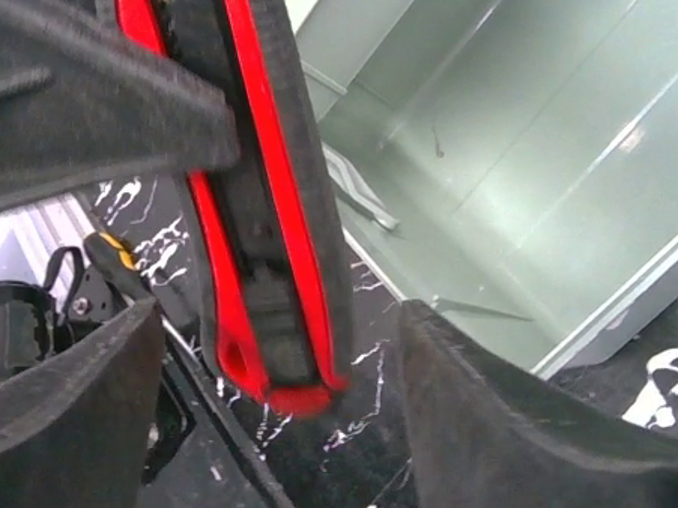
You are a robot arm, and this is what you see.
Using depth, how far is the point at 459,173 from the point at 154,393 in meters? Number only. -> 0.275
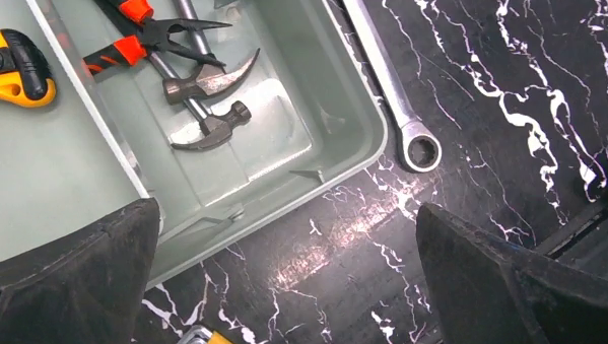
Using depth, how far is the point at 325,181 from the point at 36,40 in meters? Number only. -> 0.172
